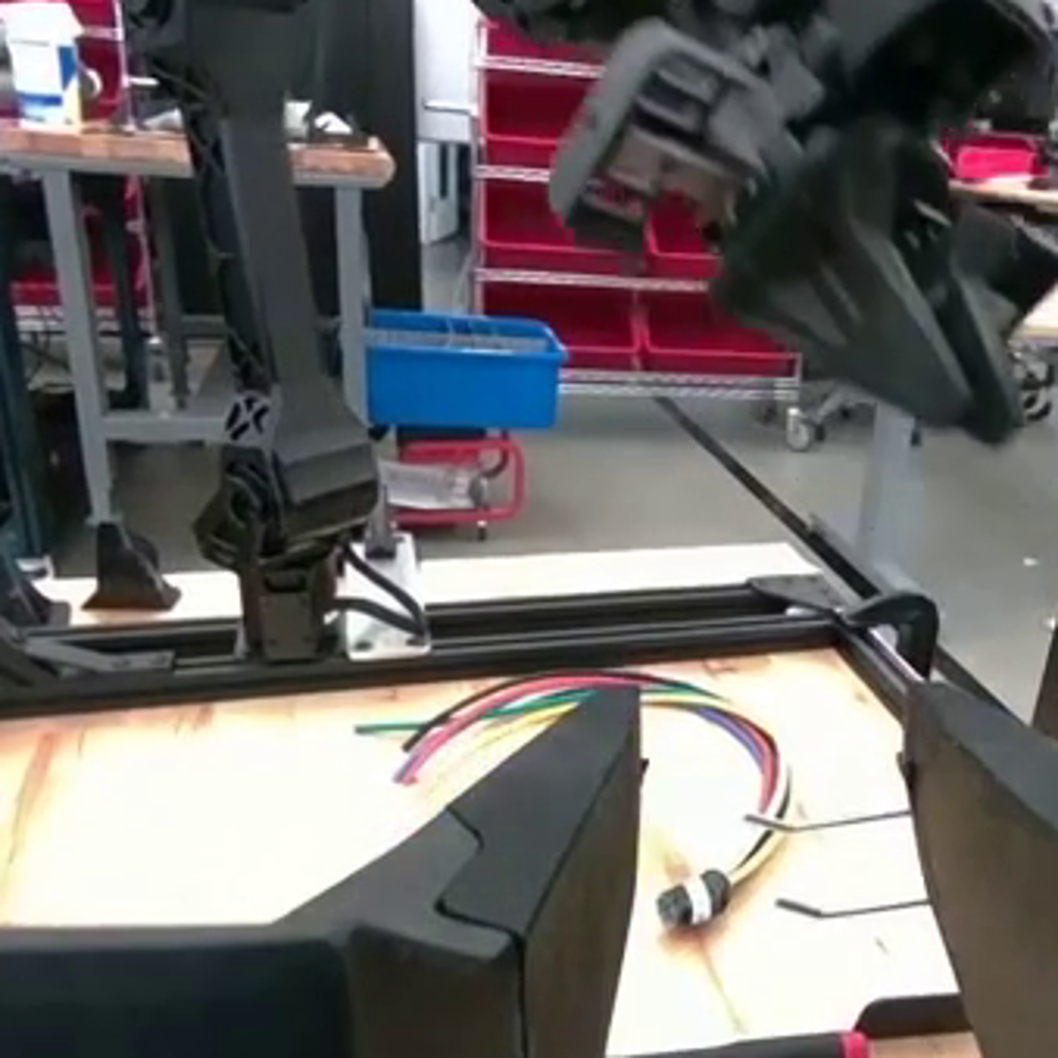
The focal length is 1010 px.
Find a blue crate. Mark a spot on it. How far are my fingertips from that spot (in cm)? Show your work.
Where the fingertips would meet: at (776, 715), depth ≈ 10.9 cm
Blue crate: at (457, 372), depth ≈ 253.9 cm
Ahead = object depth − fingertip depth = 253.9 − 10.9 = 243.0 cm
Right of the fingertips ≈ -56.8 cm
Down from the fingertips ≈ -44.8 cm
Total distance = √(ahead² + right² + down²) = √(243.0² + (-56.8)² + (-44.8)²) = 253.5 cm
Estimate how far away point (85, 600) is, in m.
0.703
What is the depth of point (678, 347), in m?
3.660
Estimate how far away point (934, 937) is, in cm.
46.3
